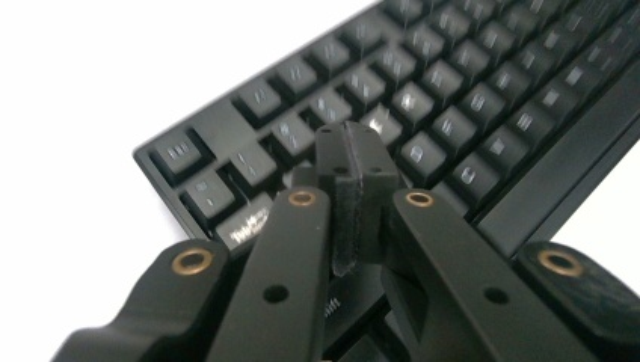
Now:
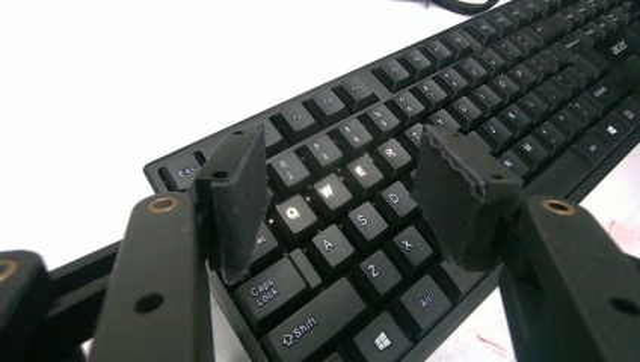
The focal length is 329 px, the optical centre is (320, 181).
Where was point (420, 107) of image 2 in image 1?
[438, 45]
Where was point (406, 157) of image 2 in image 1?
[428, 105]
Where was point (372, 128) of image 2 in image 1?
[384, 77]
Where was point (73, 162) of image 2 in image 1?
[63, 155]
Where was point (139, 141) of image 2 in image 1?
[129, 124]
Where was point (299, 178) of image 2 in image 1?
[305, 144]
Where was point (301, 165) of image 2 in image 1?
[306, 128]
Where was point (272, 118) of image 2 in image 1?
[268, 79]
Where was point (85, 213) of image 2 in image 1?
[82, 209]
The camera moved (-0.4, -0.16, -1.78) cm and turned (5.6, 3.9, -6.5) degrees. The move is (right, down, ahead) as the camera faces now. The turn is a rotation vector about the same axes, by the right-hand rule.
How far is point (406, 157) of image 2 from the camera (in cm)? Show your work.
Same point in image 1: (428, 105)
Lens distortion: small
With the camera's turn undone = (428, 105) rotated by (-5.6, -3.9, 6.5) degrees = (408, 150)
Shift in y = 150 - 157 = -7 px, too small to triangulate
Estimated depth ≈ 15.7 cm
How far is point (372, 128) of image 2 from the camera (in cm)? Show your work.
Same point in image 1: (384, 77)
Lens distortion: small
With the camera's turn undone = (384, 77) rotated by (-5.6, -3.9, 6.5) degrees = (369, 119)
Shift in y = 119 - 128 = -9 px, too small to triangulate
Estimated depth ≈ 16.5 cm
